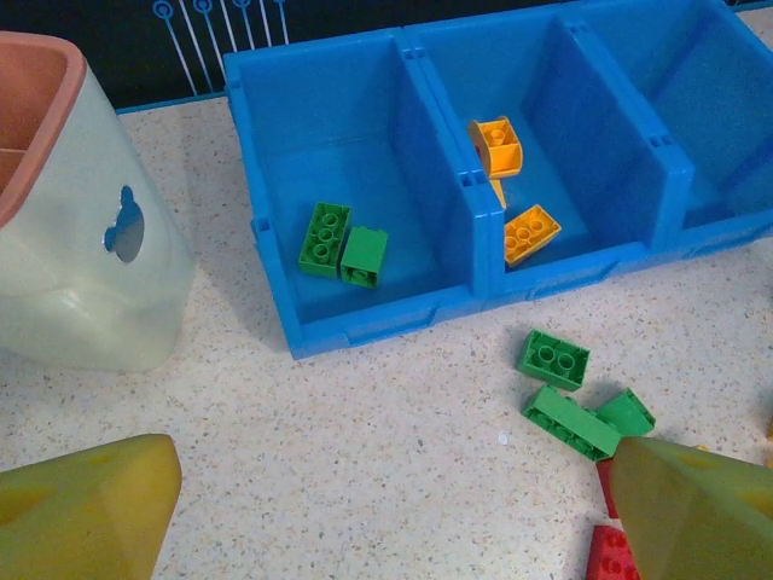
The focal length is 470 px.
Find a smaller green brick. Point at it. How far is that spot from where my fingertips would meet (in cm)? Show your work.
Where the fingertips would meet: at (392, 462), depth: about 9.3 cm
Smaller green brick: at (623, 411), depth: about 34.6 cm
Forward = object depth - fingertip depth = 34.6 - 9.3 = 25.3 cm
Right of the fingertips: about 17.5 cm
Down from the fingertips: about 5.6 cm
Distance = sqrt(forward^2 + right^2 + down^2) = sqrt(25.3^2 + 17.5^2 + 5.6^2) = 31.3 cm
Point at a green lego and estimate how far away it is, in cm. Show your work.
Pixel: (366, 247)
Opposite edges: (357, 283), (369, 228)
Size in the image = sqrt((369 - 357)^2 + (283 - 228)^2) = 56 px
Real size: about 4.9 cm
Depth = focal length * real size / size in the image = 470 * 4.9 / 56 = 41.1 cm
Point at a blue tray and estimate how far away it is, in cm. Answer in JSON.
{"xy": [637, 102], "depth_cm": 37.2}
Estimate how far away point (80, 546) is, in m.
0.07
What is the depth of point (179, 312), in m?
0.39
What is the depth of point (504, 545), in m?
0.33
